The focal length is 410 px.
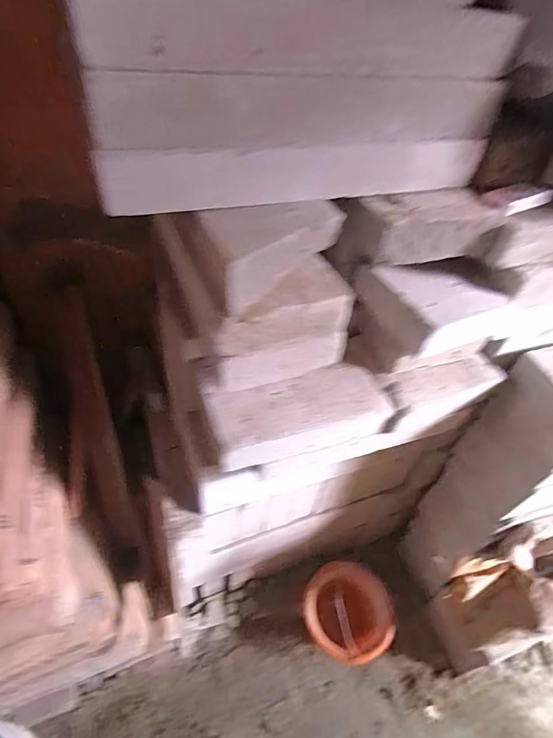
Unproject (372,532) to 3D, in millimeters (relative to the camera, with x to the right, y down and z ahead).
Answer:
(306, 522, 1329)

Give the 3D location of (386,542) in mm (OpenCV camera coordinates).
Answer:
(361, 570, 1366)

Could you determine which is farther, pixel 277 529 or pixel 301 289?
pixel 277 529

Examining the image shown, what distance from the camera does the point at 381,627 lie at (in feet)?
3.785

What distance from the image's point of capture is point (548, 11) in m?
0.564

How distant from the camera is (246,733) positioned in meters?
1.079

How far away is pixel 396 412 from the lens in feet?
2.413

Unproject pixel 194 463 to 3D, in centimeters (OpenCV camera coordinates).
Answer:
(-15.5, 17.9, 77.2)

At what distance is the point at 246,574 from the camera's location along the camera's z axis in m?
1.287

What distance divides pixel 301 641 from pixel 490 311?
1099 mm

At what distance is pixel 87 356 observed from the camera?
106.2 centimetres

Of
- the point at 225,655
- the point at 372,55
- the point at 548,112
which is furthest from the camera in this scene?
the point at 225,655

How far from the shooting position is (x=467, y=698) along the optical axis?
120.5cm

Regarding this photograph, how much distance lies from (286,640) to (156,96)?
136.8cm

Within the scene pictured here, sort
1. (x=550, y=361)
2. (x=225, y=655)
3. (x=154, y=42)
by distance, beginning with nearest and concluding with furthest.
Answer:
(x=154, y=42) → (x=550, y=361) → (x=225, y=655)

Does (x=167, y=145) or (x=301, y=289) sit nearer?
(x=167, y=145)

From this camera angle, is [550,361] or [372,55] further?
[550,361]

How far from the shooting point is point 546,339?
835 mm

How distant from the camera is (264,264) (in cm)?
51.2

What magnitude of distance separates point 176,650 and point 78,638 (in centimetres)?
45.0

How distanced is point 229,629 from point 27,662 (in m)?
0.594

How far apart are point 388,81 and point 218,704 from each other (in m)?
1.440

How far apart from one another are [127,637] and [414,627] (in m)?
0.843
